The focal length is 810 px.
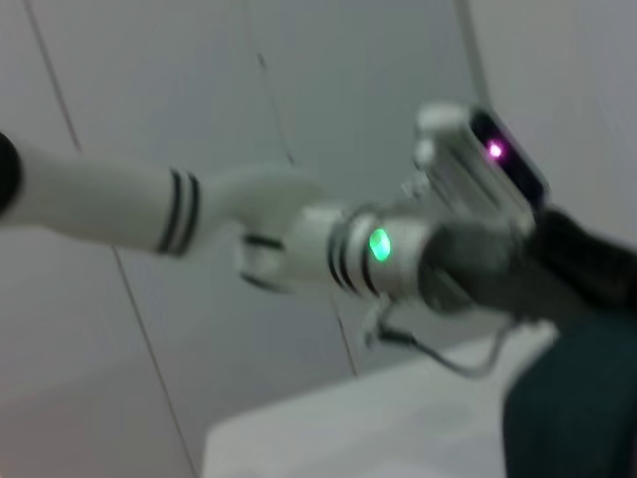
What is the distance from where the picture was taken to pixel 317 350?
4.666ft

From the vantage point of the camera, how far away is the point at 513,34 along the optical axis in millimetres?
1171

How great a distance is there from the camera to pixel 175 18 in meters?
1.290

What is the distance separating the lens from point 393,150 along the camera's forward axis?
1.356 m

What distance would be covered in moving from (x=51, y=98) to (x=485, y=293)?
1049 mm

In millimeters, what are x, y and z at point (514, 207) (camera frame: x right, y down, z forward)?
(123, -20, 505)

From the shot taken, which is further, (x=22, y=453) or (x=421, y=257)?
(x=22, y=453)

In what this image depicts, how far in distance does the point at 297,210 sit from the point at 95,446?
1017 mm

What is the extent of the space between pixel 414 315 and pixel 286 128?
1.287 feet

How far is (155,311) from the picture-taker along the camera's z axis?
1380mm

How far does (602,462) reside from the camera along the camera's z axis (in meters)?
0.241

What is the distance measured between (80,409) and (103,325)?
0.155 metres

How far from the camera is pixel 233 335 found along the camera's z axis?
1.403 meters

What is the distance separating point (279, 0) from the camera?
1.296m

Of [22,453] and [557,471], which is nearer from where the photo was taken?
[557,471]

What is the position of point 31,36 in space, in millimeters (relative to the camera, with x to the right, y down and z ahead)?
(-440, -311, 1275)

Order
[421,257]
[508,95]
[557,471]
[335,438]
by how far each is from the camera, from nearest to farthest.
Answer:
[557,471] → [421,257] → [335,438] → [508,95]

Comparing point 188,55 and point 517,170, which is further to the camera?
point 188,55

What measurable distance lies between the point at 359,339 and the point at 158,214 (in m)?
0.936

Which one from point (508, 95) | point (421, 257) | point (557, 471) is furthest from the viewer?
point (508, 95)

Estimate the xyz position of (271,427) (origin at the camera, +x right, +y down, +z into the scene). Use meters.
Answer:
(-0.044, 0.178, 0.763)

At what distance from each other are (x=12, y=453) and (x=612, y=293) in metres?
1.297

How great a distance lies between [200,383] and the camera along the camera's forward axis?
141.3 cm
